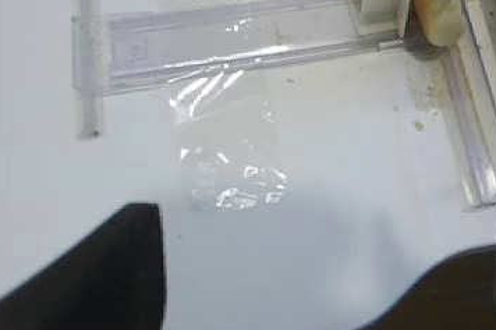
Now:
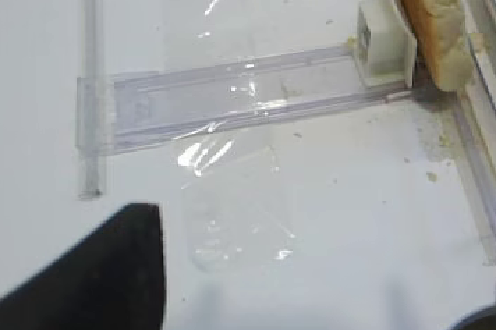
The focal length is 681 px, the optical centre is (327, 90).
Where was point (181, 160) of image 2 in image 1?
[176, 103]
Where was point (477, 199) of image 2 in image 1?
[460, 148]
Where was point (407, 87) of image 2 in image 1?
[399, 36]
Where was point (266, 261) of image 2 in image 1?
[260, 202]
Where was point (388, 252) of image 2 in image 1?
[373, 198]
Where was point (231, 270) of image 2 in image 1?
[225, 212]
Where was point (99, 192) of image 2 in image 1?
[97, 133]
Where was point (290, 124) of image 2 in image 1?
[283, 70]
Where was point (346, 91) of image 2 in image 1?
[339, 38]
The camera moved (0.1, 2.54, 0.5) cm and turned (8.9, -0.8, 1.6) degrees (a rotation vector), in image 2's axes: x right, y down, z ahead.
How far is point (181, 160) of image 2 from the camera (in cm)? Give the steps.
Match in image 1: (176, 103)
Lens distortion: small
Without the rotation = (176, 103) rotated by (-8.9, 0.8, -1.6) degrees = (186, 214)
Disparity in y = 214 - 160 = 54 px
Pixels from centre = 214 - 90 = 124 px
Depth = (focal length * move down - pixels from centre * move ahead) / disparity = (681 * 2.54 - 124 * 0.5) / 54 = (1729.74 - 62) / 54 = 1667.74 / 54 = 30.9 cm
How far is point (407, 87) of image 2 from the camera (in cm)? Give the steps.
Match in image 1: (399, 36)
Lens distortion: small
Without the rotation = (399, 36) rotated by (-8.9, 0.8, -1.6) degrees = (409, 140)
Disparity in y = 140 - 87 = 53 px
Pixels from centre = 140 - 90 = 50 px
Depth = (focal length * move down - pixels from centre * move ahead) / disparity = (681 * 2.54 - 50 * 0.5) / 53 = (1729.74 - 25) / 53 = 1704.74 / 53 = 32.2 cm
